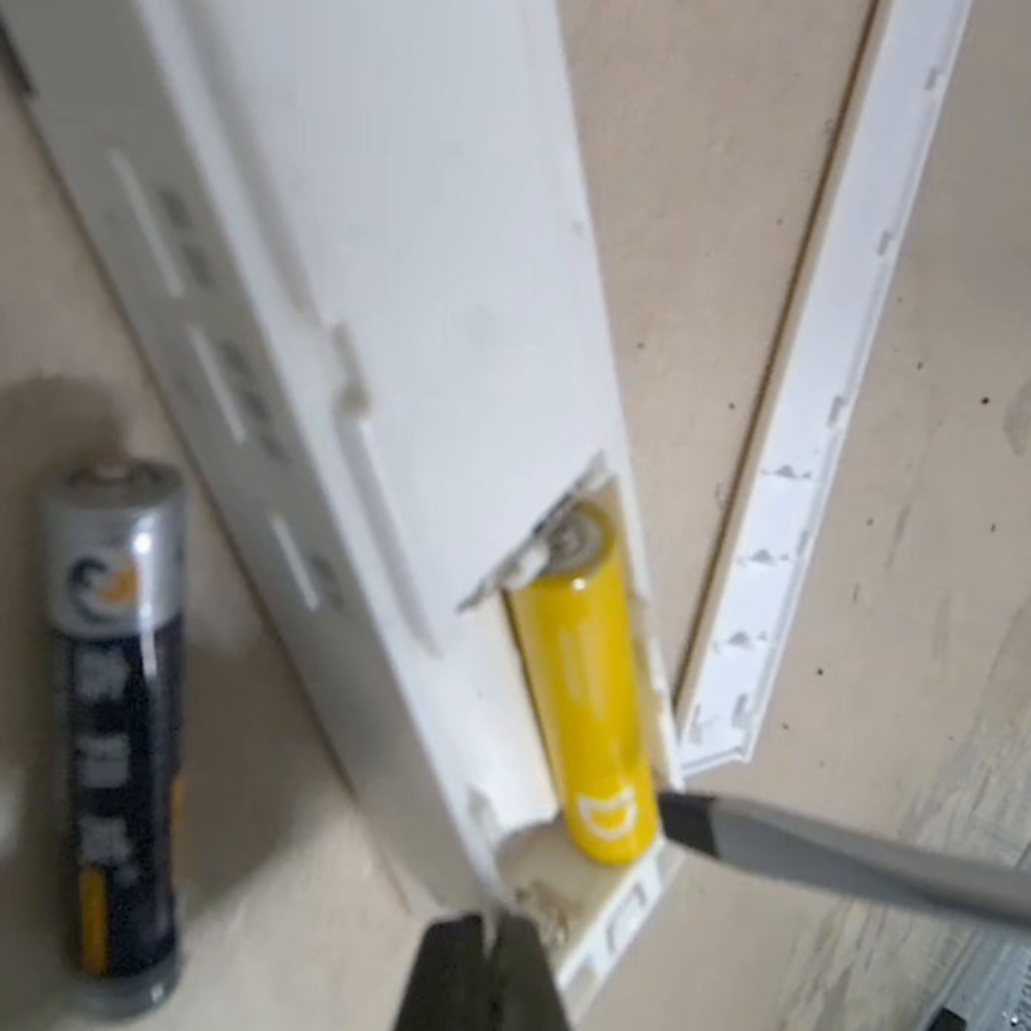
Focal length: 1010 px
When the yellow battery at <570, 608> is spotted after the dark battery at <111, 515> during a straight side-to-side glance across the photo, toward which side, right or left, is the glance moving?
right
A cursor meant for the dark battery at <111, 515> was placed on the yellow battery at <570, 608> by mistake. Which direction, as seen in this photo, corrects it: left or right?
left
